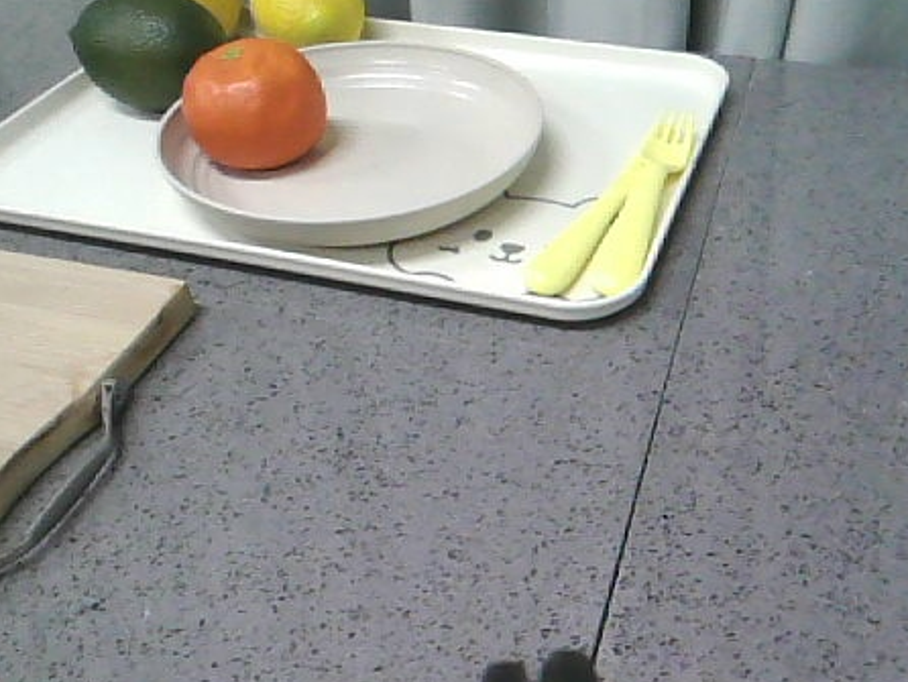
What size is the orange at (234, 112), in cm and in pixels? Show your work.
Physical size ≈ 7.0 cm
Endpoints: (190, 130), (318, 79)
Size in the image = √((318 - 190)² + (130 - 79)²) = 138 px
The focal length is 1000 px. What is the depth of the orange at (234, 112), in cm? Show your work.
Distance = focal length · physical size / size in the image = 1000 · 7.0 / 138 = 50.7 cm
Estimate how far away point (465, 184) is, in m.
0.529
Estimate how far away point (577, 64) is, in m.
0.629
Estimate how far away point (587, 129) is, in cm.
57.3
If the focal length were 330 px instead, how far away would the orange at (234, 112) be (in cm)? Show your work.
Distance = focal length · physical size / size in the image = 330 · 7.0 / 138 = 16.7 cm
